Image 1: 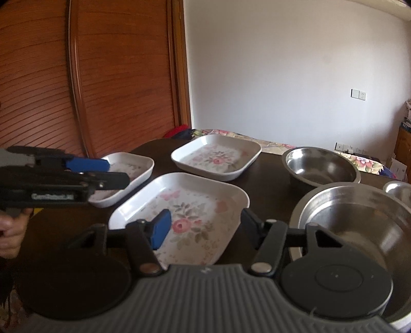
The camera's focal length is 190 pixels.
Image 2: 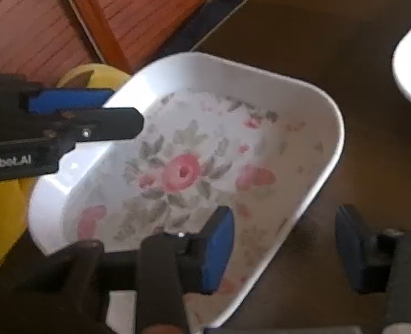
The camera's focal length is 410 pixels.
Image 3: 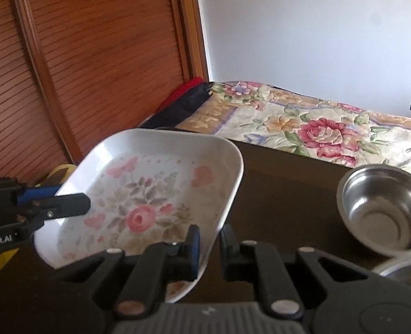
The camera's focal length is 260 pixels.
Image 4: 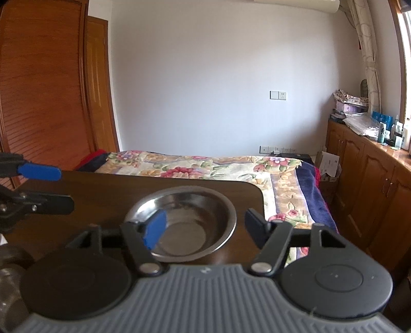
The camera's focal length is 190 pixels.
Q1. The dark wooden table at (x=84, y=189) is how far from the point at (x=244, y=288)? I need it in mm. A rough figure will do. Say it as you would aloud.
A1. Three hundred eighty-two millimetres

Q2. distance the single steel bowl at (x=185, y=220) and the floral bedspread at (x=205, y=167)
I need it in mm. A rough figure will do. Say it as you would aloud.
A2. Nine hundred fifty-one millimetres

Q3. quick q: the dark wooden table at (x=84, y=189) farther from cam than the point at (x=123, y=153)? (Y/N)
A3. N

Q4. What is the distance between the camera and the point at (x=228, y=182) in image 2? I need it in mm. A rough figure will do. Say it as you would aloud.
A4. One hundred ninety-four millimetres

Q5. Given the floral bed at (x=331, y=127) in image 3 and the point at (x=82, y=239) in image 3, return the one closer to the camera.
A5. The point at (x=82, y=239) in image 3

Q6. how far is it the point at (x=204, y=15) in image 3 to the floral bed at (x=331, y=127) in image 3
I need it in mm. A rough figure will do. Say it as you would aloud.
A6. One thousand five hundred ninety-four millimetres

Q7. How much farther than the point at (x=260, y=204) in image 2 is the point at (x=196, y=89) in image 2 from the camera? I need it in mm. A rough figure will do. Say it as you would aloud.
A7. Fifty-seven millimetres

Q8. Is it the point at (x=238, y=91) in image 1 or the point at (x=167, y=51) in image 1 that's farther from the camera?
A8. The point at (x=238, y=91) in image 1

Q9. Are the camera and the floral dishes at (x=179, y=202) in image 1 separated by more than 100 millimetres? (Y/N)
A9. Y

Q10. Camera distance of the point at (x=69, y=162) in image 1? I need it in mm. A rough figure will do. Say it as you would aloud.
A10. One hundred sixty-eight millimetres

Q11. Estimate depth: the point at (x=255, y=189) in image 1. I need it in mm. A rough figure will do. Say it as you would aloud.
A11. Two hundred sixty-eight millimetres

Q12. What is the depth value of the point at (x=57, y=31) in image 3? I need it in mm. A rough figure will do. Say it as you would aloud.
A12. Six hundred thirty-one millimetres

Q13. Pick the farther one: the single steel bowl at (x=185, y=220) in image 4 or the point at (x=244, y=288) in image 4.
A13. The single steel bowl at (x=185, y=220) in image 4

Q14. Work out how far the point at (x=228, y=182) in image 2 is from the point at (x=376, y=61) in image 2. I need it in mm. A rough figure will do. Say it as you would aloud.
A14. One hundred seven millimetres

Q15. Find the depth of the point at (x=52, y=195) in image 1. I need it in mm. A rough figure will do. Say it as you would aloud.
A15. One hundred one millimetres

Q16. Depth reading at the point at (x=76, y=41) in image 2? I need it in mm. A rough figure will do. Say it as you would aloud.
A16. Six hundred ninety-six millimetres

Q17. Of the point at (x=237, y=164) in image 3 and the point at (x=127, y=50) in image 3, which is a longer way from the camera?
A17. The point at (x=127, y=50) in image 3

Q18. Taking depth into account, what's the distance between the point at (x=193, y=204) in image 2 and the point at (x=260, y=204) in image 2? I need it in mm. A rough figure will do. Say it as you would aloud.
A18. Thirty-three millimetres

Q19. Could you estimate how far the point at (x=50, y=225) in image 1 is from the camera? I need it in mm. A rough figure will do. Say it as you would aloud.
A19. Two hundred ten millimetres

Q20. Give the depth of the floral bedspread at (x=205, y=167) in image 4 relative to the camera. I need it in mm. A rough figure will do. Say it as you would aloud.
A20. One thousand one hundred seventy-eight millimetres

